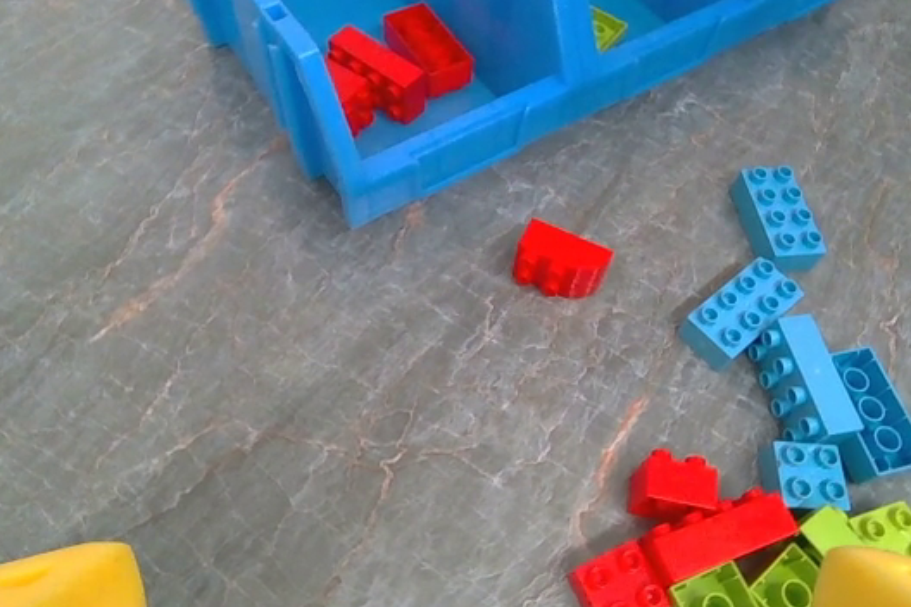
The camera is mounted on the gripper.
To put the red lego at 616,587 at the light blue brick at 727,323, which way in the frame must it move? Answer with up or down.
Up

Toward which side of the image, left or right, must the light blue brick at 727,323 move to be horizontally centred?
Left

Does the light blue brick at 727,323 measure wider than 2 inches?
Nope

To be centred horizontally in the shot, must the red lego at 616,587 move to the right or to the left?
Left

